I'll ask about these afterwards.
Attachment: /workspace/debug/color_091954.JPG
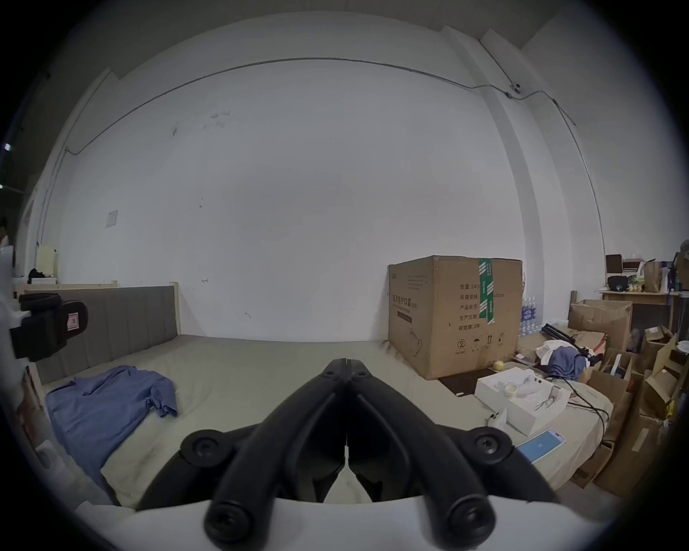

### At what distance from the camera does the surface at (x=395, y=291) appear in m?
~1.19 m

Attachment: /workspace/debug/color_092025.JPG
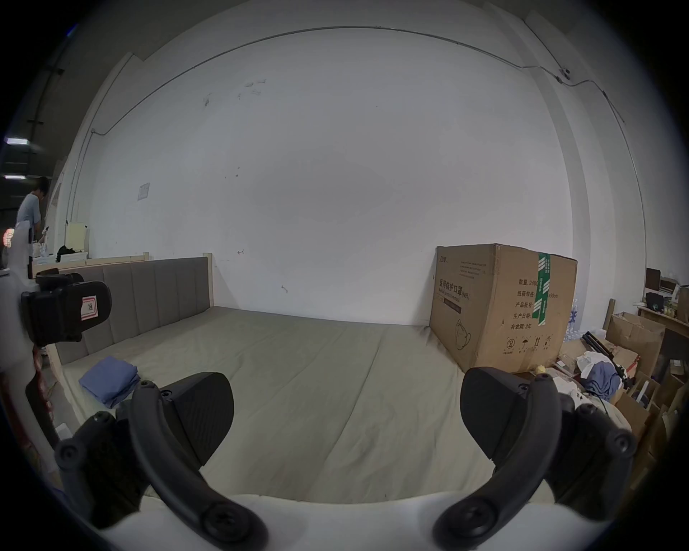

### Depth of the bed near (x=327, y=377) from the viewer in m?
~0.62 m

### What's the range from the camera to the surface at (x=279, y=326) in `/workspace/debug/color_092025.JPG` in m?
~1.06 m

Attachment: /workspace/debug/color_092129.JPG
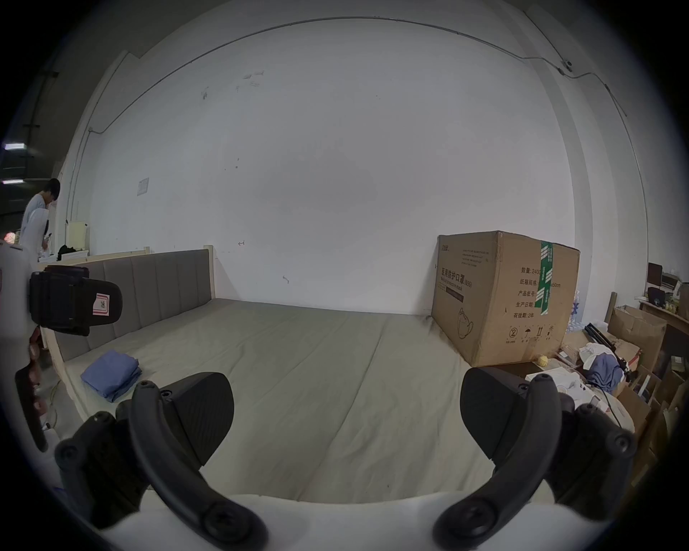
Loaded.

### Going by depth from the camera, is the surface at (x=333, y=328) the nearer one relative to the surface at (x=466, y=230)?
yes

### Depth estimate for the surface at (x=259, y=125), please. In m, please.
~1.12 m

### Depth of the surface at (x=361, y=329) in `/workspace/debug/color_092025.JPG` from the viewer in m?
~1.09 m

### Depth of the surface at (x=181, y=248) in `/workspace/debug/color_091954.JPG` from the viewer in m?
~1.19 m

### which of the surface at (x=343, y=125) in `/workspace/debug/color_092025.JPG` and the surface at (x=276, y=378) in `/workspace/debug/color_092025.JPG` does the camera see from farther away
the surface at (x=343, y=125) in `/workspace/debug/color_092025.JPG`

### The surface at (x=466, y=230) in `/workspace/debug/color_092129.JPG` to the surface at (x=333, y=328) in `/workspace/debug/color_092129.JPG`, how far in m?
~1.00 m

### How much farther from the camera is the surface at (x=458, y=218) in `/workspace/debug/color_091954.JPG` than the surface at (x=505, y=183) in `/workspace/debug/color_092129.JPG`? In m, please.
0.37 m

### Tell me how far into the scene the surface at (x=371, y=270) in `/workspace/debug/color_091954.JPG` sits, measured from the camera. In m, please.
~1.33 m

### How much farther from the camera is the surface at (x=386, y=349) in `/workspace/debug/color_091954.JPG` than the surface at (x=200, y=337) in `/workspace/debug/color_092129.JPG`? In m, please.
0.38 m

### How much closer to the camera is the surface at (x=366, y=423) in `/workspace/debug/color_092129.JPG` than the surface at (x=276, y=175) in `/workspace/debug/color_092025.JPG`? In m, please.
0.80 m

